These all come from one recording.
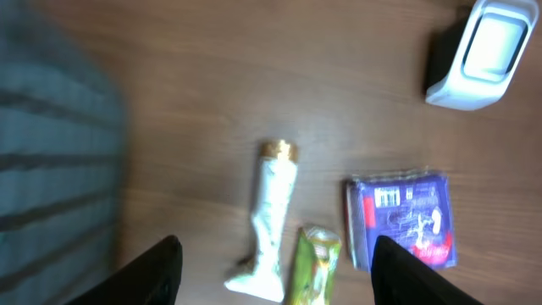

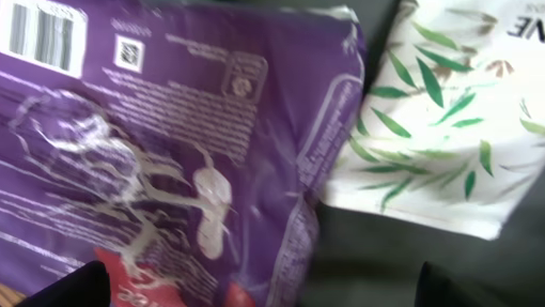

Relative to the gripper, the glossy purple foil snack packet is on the left.
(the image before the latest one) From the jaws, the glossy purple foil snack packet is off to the right as seen in the photo.
